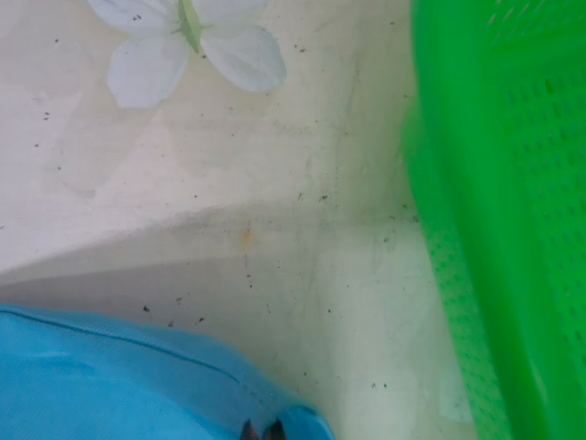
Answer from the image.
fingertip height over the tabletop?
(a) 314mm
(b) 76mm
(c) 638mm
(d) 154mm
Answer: b
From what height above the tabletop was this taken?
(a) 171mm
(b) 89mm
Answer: a
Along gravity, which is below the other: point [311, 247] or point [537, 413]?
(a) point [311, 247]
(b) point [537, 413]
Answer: a
